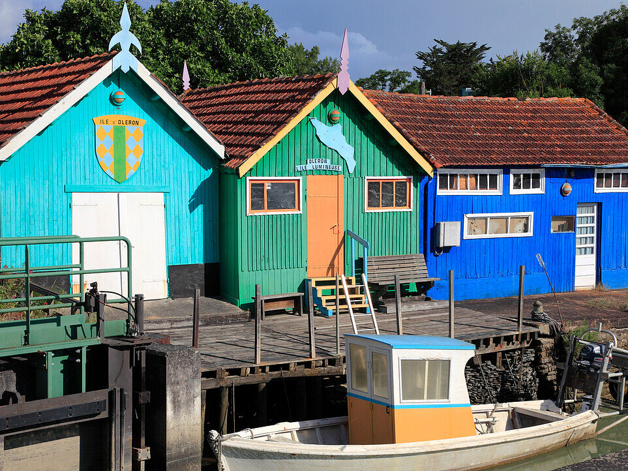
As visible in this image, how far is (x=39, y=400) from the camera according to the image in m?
9.16

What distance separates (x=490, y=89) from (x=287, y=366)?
29832mm

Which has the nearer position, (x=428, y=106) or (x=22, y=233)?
(x=22, y=233)

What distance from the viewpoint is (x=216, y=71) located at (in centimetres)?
3237

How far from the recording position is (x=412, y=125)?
20.1 metres

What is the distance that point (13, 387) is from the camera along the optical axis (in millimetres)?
9544

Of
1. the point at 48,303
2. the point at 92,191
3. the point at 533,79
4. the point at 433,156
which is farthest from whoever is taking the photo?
the point at 533,79

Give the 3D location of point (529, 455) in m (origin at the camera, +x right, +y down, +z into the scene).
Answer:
(3.71, 3.79, 13.00)

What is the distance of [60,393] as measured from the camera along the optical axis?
973 cm

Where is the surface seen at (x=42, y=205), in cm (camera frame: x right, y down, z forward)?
(-533, -60, 1477)

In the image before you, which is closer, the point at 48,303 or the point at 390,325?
the point at 48,303

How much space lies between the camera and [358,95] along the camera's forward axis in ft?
56.2

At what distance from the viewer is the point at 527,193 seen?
65.7 ft

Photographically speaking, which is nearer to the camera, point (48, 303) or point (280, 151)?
point (48, 303)

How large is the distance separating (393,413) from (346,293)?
9.25ft

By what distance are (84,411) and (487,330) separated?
875 centimetres

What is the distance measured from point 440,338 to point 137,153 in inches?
295

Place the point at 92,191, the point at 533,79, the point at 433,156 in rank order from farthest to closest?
the point at 533,79
the point at 433,156
the point at 92,191

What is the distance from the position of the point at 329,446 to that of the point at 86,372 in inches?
145

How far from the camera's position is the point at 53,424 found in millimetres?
9291

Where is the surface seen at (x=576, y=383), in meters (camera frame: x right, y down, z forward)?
(5.09, 2.87, 14.70)

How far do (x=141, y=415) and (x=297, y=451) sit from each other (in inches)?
92.9

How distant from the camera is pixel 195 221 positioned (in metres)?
16.6
